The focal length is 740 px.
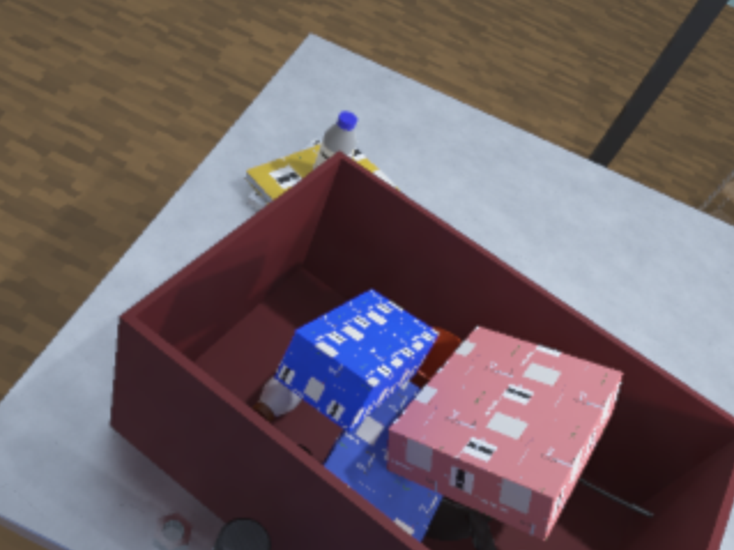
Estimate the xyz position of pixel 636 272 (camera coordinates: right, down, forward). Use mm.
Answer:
(478, -2, 1375)

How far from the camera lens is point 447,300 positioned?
1008mm

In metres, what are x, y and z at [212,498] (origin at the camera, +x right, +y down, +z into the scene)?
(-0.174, 0.252, 0.813)

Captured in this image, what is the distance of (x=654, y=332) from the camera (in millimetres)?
1283

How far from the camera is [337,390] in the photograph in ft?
2.299

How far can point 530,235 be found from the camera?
1.353 meters

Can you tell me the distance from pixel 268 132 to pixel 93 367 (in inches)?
22.73

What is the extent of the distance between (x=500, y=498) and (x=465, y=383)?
0.482ft

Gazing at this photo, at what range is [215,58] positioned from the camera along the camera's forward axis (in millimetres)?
2786

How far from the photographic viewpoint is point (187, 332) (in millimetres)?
871

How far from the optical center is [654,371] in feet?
2.938

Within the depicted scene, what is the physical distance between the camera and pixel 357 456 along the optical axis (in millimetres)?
786
